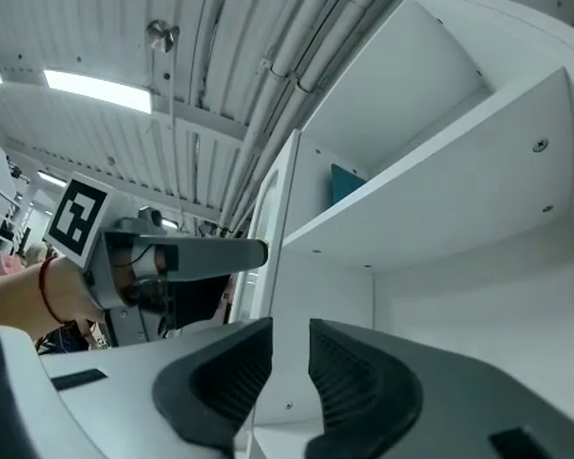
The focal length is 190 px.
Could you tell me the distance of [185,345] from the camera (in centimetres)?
6.6

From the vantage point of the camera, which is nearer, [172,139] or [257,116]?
[257,116]

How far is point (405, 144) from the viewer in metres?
0.426

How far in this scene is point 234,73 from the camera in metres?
1.198

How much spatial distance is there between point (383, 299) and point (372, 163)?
377 mm

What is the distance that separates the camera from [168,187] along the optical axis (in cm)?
280.8

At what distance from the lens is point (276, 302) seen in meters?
0.306

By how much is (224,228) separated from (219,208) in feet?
1.524

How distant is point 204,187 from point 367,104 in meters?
2.760

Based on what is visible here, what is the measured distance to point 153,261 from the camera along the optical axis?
0.128m

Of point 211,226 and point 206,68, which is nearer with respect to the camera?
point 206,68

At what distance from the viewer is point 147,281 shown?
13.0 centimetres

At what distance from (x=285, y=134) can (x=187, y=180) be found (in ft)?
6.424

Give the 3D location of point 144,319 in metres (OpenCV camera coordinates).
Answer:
(-0.115, 0.072, 0.126)

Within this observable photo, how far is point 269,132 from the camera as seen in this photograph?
158.6cm

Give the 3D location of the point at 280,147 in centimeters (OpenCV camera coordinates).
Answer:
(-5.2, -59.7, 132.5)

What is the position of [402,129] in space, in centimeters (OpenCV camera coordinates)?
(28.3, -24.7, 39.5)

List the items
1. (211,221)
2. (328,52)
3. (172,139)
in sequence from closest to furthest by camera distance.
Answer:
(328,52), (172,139), (211,221)

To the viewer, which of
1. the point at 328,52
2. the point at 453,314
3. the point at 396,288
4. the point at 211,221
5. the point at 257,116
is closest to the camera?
the point at 453,314

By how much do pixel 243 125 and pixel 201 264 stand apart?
1.808 meters

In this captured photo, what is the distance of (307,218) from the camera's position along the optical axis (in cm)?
39.3

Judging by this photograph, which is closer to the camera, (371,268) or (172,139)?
(371,268)

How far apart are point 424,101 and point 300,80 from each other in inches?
30.95
